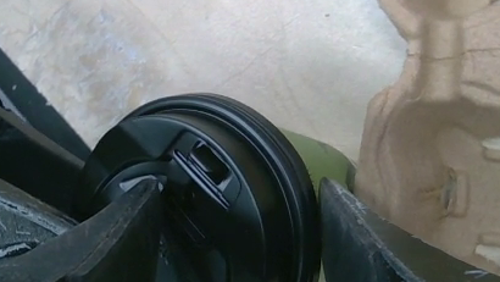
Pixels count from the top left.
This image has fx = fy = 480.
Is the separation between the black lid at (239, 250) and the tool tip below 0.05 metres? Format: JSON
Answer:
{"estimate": true}
